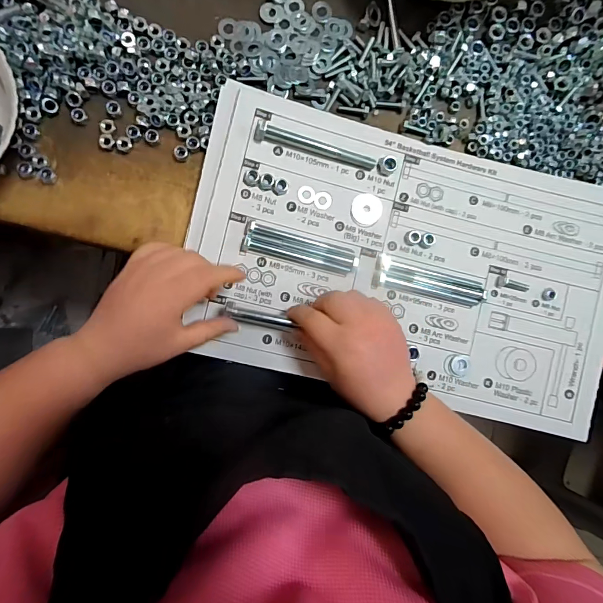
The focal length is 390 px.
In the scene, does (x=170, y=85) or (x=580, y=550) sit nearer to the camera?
(x=580, y=550)

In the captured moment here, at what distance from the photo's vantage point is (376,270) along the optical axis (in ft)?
1.21

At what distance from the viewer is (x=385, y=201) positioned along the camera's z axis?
14.53 inches

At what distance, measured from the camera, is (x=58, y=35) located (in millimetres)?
331

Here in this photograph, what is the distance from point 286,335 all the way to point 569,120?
347mm

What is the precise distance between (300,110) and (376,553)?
1.148ft

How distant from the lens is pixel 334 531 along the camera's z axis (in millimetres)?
209

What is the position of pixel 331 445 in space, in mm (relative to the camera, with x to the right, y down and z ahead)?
(18, 89, 241)

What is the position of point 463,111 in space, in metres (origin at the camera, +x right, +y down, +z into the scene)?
(0.160, -0.189, 0.387)

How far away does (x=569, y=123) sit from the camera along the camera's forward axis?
0.38 metres

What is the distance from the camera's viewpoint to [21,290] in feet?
3.34

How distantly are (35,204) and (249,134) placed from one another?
0.20 m

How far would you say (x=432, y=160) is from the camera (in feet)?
1.23

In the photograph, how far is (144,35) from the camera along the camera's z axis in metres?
0.35

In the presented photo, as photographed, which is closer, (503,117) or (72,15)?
(72,15)

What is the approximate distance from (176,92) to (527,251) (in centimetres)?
36.2

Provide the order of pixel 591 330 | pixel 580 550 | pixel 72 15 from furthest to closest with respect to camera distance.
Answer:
pixel 591 330, pixel 72 15, pixel 580 550

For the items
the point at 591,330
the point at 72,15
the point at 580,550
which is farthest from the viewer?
the point at 591,330

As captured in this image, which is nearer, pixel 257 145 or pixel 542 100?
pixel 257 145

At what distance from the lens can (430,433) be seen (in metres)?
0.31

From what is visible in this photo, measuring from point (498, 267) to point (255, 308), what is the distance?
237 millimetres

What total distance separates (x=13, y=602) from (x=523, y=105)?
1.647ft

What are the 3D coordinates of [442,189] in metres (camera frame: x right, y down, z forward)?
(0.134, -0.107, 0.373)
